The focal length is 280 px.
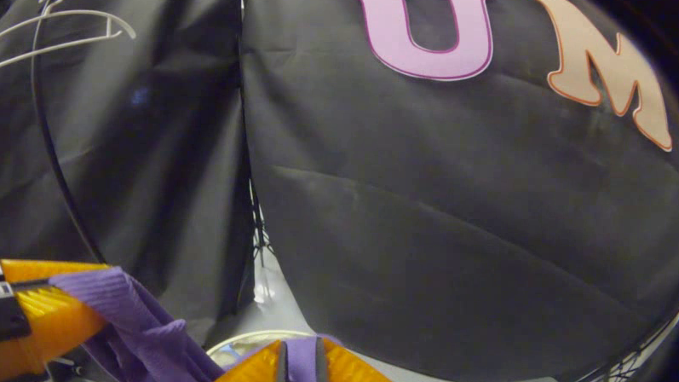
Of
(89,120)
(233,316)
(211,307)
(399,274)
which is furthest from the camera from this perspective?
(233,316)

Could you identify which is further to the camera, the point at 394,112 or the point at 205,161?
the point at 205,161

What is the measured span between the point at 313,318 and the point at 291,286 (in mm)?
154

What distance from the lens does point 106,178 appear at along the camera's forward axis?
416mm

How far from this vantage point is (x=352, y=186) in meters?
0.58

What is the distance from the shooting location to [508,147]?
1.318 feet

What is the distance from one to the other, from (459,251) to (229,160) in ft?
1.92

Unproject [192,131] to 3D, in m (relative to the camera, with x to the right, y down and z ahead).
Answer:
(-0.333, -0.170, 0.553)

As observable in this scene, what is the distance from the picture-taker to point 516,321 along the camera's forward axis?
1.500ft

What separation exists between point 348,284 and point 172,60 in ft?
2.48

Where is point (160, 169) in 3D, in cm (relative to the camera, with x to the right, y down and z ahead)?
(-40.1, -7.3, 52.2)

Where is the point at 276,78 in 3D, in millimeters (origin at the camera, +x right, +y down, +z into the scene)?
(-135, -305, 579)

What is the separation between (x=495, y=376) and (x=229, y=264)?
944 millimetres

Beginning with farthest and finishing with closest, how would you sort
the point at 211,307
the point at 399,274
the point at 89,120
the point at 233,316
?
the point at 233,316, the point at 211,307, the point at 399,274, the point at 89,120

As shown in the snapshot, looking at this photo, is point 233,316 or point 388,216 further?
point 233,316

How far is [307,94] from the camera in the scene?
56.2cm

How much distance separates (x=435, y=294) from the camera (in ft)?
1.83

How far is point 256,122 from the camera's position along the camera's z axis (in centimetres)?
63.5

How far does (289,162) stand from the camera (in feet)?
2.08

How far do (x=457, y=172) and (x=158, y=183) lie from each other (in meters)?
0.63

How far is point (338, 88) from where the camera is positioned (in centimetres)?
53.0

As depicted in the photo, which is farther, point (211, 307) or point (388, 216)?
point (211, 307)

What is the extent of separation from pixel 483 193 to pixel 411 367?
69.4 centimetres
